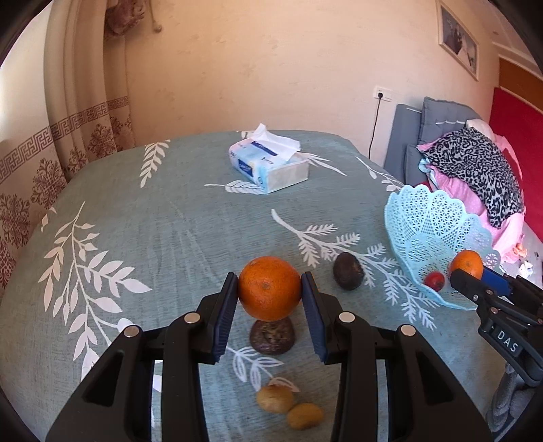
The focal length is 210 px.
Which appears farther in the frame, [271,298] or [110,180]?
[110,180]

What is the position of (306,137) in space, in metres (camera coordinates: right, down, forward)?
(0.097, -0.226, 0.504)

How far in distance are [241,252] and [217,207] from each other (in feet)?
0.300

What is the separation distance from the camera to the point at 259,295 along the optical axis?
0.110 m

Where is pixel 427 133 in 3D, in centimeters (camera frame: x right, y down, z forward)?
(116.7, -67.0, 110.0)

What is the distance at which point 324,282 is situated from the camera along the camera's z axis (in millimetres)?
219

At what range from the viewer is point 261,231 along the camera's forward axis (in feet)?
0.892

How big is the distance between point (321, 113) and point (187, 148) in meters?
0.968

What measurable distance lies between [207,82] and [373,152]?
122.4 cm

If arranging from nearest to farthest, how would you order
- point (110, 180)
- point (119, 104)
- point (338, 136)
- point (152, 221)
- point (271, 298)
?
point (271, 298)
point (152, 221)
point (110, 180)
point (338, 136)
point (119, 104)

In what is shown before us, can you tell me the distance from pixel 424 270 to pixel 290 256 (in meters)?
0.190

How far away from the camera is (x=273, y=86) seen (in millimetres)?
930

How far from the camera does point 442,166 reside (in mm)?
1003

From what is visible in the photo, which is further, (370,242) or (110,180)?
(110,180)

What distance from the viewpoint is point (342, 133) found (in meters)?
1.214

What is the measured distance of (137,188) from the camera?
13.03 inches

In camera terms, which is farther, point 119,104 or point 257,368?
point 119,104

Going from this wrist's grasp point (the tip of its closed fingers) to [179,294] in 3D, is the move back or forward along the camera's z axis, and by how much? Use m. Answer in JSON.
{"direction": "forward", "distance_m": 0.066}

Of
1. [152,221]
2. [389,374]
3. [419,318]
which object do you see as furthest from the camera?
[152,221]

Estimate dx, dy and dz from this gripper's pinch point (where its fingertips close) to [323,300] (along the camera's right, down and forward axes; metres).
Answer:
(0.027, 0.002, -0.036)

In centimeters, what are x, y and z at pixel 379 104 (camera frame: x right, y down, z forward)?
(76.5, -82.9, 112.3)

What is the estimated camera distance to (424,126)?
1.091m

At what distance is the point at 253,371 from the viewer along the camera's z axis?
0.146m

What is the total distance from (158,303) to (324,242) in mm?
209

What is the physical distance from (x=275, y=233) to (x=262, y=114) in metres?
0.962

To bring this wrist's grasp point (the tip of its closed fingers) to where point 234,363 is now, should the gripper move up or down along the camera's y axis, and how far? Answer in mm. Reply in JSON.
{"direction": "down", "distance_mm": 85}

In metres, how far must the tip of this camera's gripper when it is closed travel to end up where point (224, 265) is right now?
0.111
